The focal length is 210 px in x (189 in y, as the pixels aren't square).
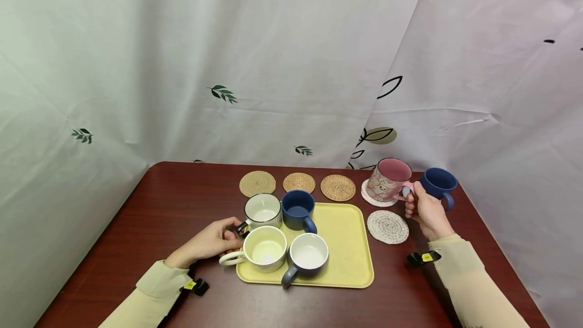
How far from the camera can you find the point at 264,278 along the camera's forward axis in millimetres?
462

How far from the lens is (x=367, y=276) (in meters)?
0.461

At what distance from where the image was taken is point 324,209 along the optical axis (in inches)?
22.96

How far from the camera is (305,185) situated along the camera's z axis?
64.0 cm

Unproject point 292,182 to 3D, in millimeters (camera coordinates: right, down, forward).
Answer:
(-12, 62, 645)

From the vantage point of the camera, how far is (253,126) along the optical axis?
559 millimetres

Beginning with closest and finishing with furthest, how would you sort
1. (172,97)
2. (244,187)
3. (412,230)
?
(172,97) → (412,230) → (244,187)

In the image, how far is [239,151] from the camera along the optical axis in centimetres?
64.1

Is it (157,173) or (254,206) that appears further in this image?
(157,173)

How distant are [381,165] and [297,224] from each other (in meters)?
0.274

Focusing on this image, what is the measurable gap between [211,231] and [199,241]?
0.031 m

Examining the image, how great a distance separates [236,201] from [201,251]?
0.182 metres

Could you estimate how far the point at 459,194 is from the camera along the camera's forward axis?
0.612 m

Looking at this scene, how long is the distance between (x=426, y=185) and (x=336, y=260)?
0.316 meters

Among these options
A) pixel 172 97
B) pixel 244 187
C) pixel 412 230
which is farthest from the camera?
pixel 244 187

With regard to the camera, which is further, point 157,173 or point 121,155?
point 157,173

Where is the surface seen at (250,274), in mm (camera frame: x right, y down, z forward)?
(-101, 269, 463)

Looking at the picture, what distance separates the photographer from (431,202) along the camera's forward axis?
1.517ft

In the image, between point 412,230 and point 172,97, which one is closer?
point 172,97

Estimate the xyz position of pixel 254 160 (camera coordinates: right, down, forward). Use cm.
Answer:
(-13.5, -1.6, 67.8)

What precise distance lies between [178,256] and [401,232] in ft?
1.699

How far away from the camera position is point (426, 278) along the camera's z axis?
1.515 ft

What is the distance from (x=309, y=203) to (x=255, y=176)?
8.62 inches
